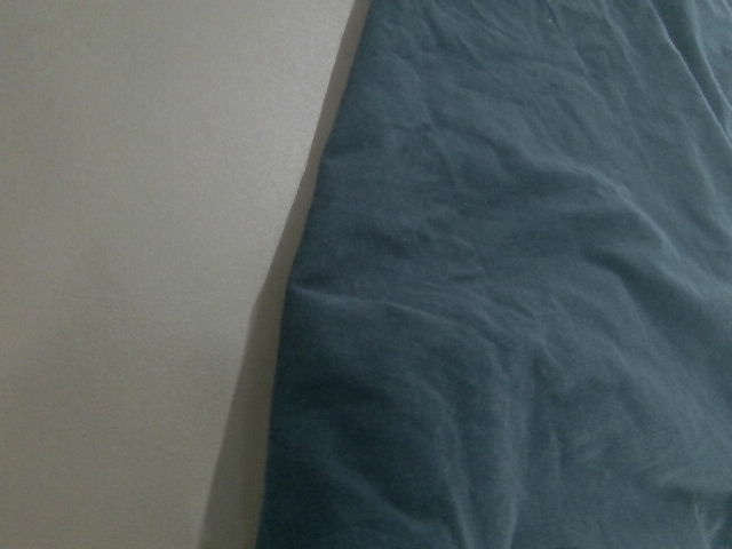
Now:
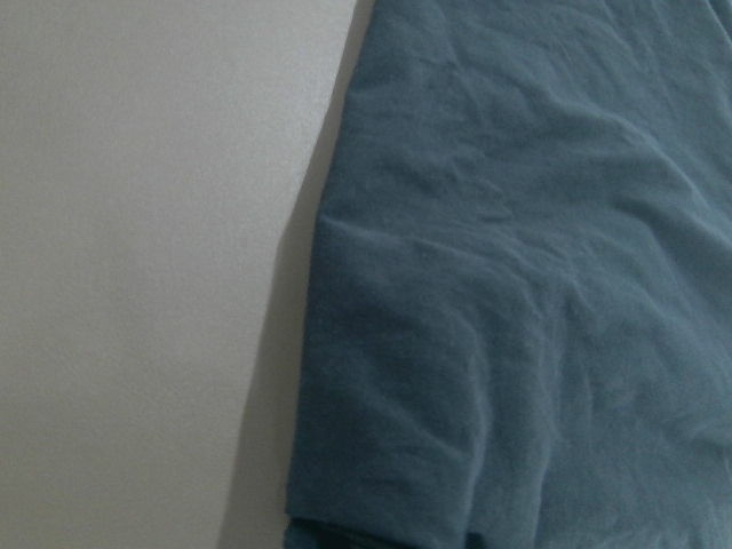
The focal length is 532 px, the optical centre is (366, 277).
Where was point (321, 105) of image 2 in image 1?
[296, 171]
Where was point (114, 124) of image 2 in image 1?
[90, 200]
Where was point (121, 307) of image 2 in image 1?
[92, 381]
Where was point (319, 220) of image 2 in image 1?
[290, 289]
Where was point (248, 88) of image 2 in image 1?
[224, 158]
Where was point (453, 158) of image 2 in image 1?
[426, 218]
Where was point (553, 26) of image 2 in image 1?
[527, 83]
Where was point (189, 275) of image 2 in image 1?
[160, 346]
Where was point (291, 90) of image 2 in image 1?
[266, 158]
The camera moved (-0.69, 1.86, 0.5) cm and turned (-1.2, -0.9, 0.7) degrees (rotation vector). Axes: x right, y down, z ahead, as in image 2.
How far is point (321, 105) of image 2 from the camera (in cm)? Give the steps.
Match in image 1: (296, 171)
Lens distortion: small
Without the rotation = (296, 171) rotated by (1.2, 0.9, -0.7) degrees = (303, 160)
Shift in y = 160 − 105 = 55 px
Pixels from centre = 160 − 277 = -117 px
Depth = (focal length × move down − pixels from centre × move ahead) ÷ shift = (532 × 1.86 − (-117) × 0.5) ÷ 55 = (989.52 − (-58.5)) ÷ 55 = 1048.02 ÷ 55 = 19.1 cm
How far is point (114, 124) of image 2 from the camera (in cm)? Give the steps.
Match in image 1: (90, 200)
Lens distortion: small
Without the rotation = (90, 200) rotated by (1.2, 0.9, -0.7) degrees = (99, 193)
Shift in y = 193 − 124 = 69 px
Pixels from centre = 193 − 277 = -84 px
Depth = (focal length × move down − pixels from centre × move ahead) ÷ shift = (532 × 1.86 − (-84) × 0.5) ÷ 69 = (989.52 − (-42)) ÷ 69 = 1031.52 ÷ 69 = 14.9 cm
